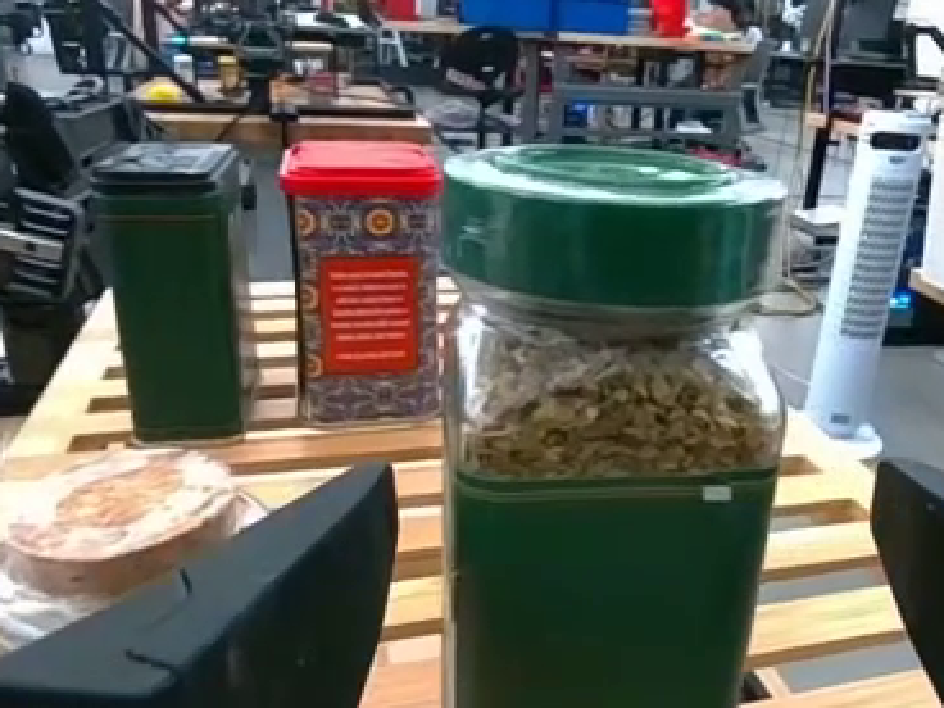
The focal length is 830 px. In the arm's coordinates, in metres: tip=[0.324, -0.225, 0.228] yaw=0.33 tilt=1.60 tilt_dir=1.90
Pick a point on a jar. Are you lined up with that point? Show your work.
Jar: pixel (609, 242)
Where the gripper would land if it went straight down: (638, 505)
Offset right in the picture ≈ -0.008 m
Offset up in the picture ≈ -0.006 m, ignoring height (the point only appears above the landing spot because of the viewpoint)
Picture right, in the arm's axes = (cos(yaw), sin(yaw)) = (cos(0.33), sin(0.33)) = (0.946, 0.324)
Picture up, in the arm's axes = (-sin(yaw), cos(yaw)) = (-0.324, 0.946)
Move = offset right × picture right + offset up × picture up = -0.008 × (0.946, 0.324) + (-0.006) × (-0.324, 0.946) = (-0.006, -0.008) m
Target = tip + move = (0.324, -0.225) + (-0.006, -0.008) = (0.318, -0.233) m
Length of the move = √((-0.006)² + (-0.008)²) = 0.010 m
Lined up (within 0.02 m)? 0.010 < 0.02, so yes
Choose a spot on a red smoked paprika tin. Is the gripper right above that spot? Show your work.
Red smoked paprika tin: pixel (360, 185)
Where the gripper would land if it went straight down: (638, 505)
Offset right in the picture ≈ -0.070 m
Offset up in the picture ≈ 0.144 m
Picture right, in the arm's axes = (cos(yaw), sin(yaw)) = (cos(0.33), sin(0.33)) = (0.946, 0.324)
Picture up, in the arm's axes = (-sin(yaw), cos(yaw)) = (-0.324, 0.946)
Move = offset right × picture right + offset up × picture up = -0.070 × (0.946, 0.324) + 0.144 × (-0.324, 0.946) = (-0.113, 0.114) m
Target = tip + move = (0.324, -0.225) + (-0.113, 0.114) = (0.211, -0.111) m
Length of the move = √((-0.113)² + 0.114²) = 0.161 m
Lined up (within 0.02 m)? 0.161 ≥ 0.02, so no
